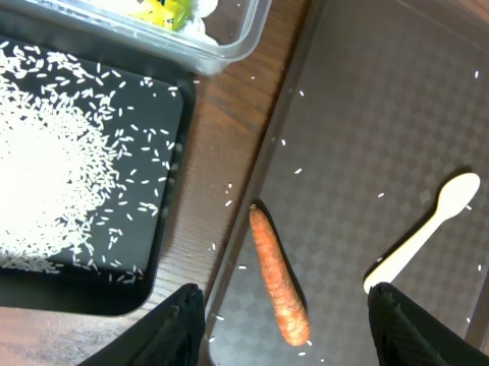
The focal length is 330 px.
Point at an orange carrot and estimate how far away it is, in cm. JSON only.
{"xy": [291, 315], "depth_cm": 28.1}
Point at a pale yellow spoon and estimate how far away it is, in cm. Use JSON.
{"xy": [456, 194], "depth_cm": 34.0}
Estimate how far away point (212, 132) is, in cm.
27.9
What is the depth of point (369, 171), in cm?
31.6
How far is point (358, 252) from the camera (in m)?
0.320
